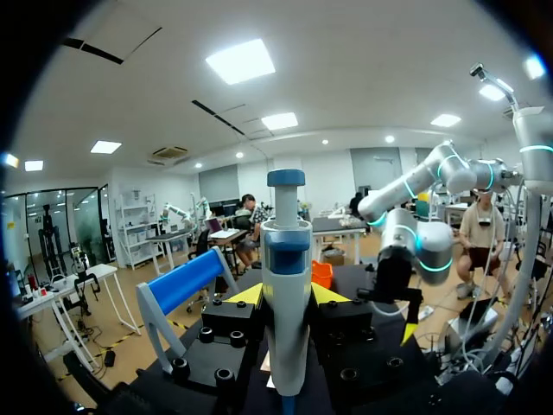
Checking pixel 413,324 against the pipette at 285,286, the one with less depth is the pipette at 285,286.
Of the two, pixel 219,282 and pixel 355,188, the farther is pixel 355,188.
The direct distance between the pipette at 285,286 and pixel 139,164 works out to 5.38 m.
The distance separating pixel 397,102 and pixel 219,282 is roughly 4.13 m.
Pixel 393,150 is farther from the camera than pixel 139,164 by 1.31 m.
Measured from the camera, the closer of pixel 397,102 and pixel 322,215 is pixel 397,102.
